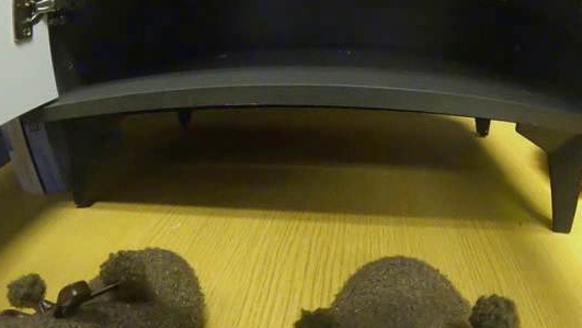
### What's the range from the camera to the spot at pixel (558, 26) (cm)?
25.1

### Estimate depth: the spot at pixel (251, 251). Measure in cm.
25.9

### How far does the spot at pixel (505, 142) lie from the point of view of this shot (cm)?
45.2

### What's the distance from my viewpoint to the spot at pixel (472, 215) (cm)?
28.3

### When you look at this picture and think about how far things are from the camera, which would you say is nearer, the spot at pixel (452, 191) or the spot at pixel (247, 41)?
spot at pixel (452, 191)

### is the spot at pixel (187, 20) closer than 77 centimeters to the camera
Answer yes or no.
Yes

